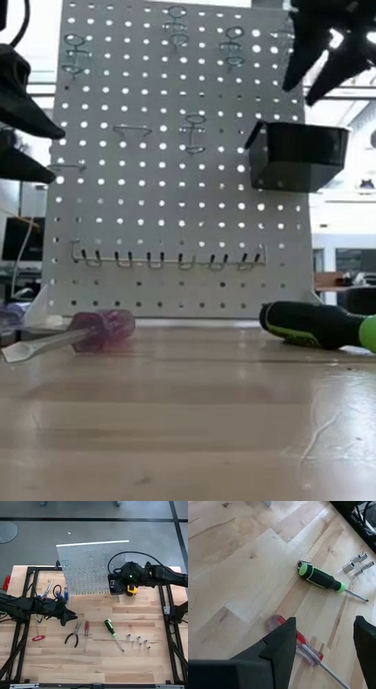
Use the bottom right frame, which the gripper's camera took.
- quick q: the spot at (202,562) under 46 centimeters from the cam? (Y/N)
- Y
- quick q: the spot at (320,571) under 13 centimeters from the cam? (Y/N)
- N
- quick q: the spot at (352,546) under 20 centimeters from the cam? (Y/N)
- N
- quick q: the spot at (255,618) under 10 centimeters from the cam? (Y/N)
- N
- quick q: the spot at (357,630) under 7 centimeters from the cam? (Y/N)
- N
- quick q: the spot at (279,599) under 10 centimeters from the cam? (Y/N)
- N
